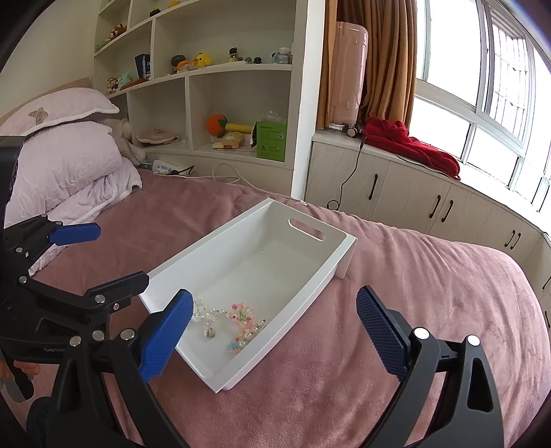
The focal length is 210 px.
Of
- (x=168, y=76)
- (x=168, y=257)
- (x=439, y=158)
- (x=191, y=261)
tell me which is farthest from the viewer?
(x=439, y=158)

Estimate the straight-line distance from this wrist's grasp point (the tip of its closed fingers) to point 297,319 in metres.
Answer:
0.199

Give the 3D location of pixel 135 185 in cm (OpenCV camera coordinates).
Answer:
(-46.8, -14.8, 58.4)

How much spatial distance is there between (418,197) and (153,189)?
1.092 m

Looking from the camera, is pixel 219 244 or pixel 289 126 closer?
pixel 219 244

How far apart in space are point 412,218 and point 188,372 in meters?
1.081

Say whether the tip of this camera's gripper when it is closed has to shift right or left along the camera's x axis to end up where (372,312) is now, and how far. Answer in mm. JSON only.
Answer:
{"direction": "right", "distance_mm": 47}

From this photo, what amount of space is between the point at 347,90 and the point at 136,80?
0.979 meters

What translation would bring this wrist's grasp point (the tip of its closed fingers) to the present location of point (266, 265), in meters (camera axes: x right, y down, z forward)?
(-0.020, 0.032, 0.273)

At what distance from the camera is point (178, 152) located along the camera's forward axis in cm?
71.6

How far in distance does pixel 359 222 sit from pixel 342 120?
2.231ft

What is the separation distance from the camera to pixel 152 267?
37.3 cm

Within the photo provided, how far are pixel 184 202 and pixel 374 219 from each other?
2.839ft

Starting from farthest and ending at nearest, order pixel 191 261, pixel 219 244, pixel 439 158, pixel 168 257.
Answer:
pixel 439 158, pixel 168 257, pixel 219 244, pixel 191 261

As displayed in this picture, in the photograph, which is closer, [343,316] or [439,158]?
[343,316]

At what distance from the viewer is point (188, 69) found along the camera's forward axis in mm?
549

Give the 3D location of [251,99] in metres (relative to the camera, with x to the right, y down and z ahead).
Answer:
(-0.085, -0.464, 0.650)

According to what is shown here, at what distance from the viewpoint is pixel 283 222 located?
1.339 feet

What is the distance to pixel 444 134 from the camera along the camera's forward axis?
3.483 feet

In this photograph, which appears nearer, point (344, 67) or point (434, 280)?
point (434, 280)

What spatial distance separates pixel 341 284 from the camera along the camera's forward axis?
0.365m

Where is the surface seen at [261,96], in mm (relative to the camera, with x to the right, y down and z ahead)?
(-48, -465, 634)

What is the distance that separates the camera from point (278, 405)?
205 mm

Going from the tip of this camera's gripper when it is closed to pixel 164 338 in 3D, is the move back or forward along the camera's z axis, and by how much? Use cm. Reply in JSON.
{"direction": "back", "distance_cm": 5.5}

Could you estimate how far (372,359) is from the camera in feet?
0.818

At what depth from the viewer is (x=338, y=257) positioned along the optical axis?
0.946ft

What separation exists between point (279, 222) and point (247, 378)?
28.6 centimetres
